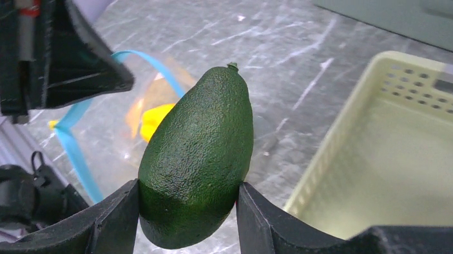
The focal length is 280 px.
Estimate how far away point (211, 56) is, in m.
0.50
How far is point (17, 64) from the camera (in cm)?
15.3
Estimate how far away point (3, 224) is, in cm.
40.1
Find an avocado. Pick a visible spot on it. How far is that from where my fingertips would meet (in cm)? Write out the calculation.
Where the fingertips would meet: pixel (190, 188), depth ≈ 14.9 cm
Avocado: pixel (196, 148), depth ≈ 13.0 cm
Ahead = object depth - fingertip depth = 13.0 - 14.9 = -1.9 cm
Right of the fingertips ≈ 0.4 cm
Down from the fingertips ≈ -2.1 cm
Distance = √(ahead² + right² + down²) = √((-1.9)² + 0.4² + (-2.1)²) = 2.9 cm
